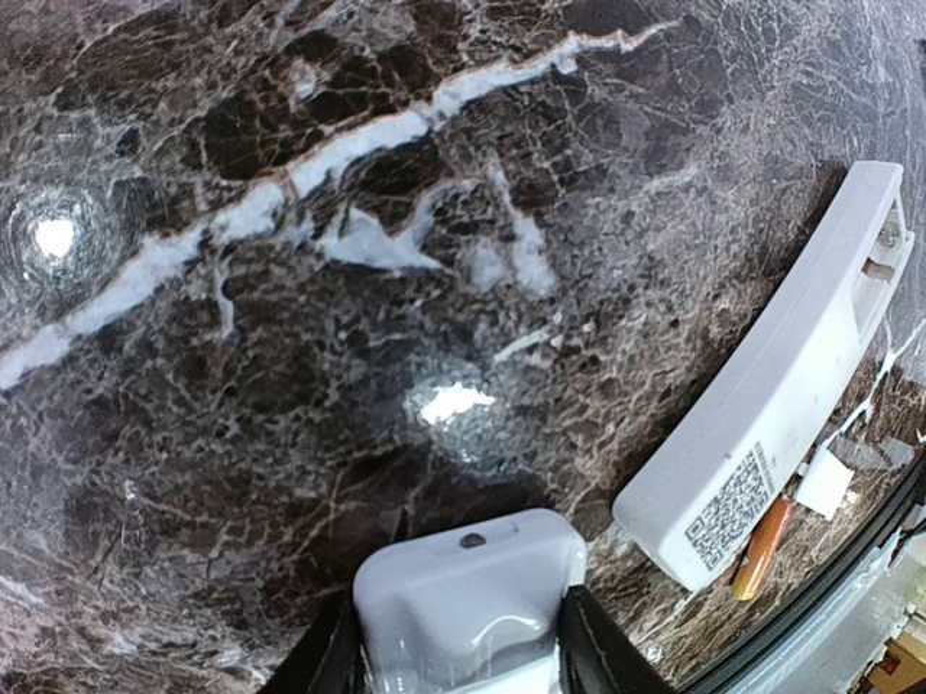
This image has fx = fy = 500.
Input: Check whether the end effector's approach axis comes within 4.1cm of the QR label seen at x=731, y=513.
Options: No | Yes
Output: No
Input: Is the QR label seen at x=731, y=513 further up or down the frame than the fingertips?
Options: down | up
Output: up
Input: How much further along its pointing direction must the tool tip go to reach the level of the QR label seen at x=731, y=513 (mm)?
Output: 16mm.
